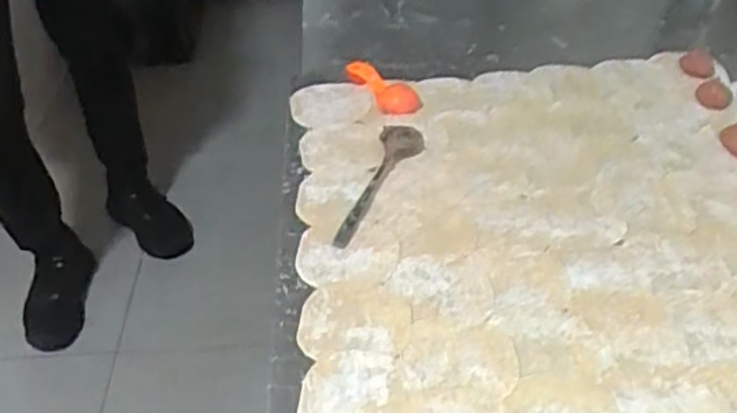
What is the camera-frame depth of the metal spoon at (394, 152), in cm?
69.5
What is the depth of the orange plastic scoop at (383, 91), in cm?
81.8
